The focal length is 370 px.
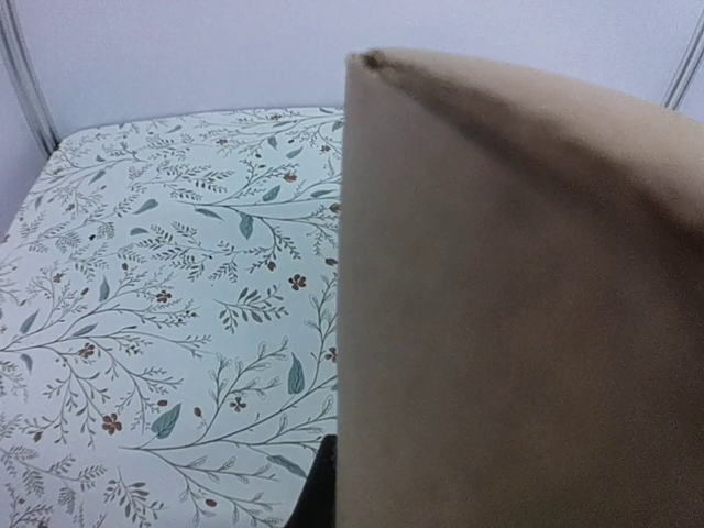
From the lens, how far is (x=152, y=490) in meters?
0.214

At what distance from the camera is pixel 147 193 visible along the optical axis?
0.405 m

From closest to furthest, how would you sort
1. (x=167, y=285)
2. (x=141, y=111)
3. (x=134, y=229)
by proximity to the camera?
(x=167, y=285)
(x=134, y=229)
(x=141, y=111)

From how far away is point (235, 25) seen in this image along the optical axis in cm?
42.9

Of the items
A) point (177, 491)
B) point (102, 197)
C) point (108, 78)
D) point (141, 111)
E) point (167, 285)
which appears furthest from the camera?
point (141, 111)

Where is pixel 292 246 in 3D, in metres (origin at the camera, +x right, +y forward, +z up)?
(-0.056, 0.368, 0.012)

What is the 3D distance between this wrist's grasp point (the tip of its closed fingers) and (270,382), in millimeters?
203

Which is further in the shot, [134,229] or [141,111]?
[141,111]

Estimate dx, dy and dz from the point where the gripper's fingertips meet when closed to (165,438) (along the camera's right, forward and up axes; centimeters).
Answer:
(-14.0, 14.8, -8.4)

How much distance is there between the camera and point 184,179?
1.384ft

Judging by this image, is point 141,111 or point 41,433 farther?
point 141,111

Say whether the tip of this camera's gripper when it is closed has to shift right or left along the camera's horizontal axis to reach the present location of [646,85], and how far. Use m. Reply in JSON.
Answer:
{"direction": "right", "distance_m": 0.595}

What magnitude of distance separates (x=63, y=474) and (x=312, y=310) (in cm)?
26.3

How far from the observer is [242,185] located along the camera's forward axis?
42.0 centimetres

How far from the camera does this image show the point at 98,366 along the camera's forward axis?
0.879ft

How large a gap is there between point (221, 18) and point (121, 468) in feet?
1.714

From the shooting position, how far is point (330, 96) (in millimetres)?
538

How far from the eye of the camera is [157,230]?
0.369m

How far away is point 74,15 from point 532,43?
691mm

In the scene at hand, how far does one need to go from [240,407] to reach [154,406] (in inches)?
2.83

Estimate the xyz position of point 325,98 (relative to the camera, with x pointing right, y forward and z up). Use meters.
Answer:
(-0.036, 0.541, 0.246)

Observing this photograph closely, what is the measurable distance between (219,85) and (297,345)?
410 millimetres

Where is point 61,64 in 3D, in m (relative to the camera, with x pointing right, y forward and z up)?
(-0.436, 0.400, 0.295)

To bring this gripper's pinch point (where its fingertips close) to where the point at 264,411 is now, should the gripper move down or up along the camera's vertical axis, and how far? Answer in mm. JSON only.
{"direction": "down", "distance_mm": 64}

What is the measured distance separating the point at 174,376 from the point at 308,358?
113 mm

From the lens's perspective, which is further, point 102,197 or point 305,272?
point 102,197

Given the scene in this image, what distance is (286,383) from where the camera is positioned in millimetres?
281
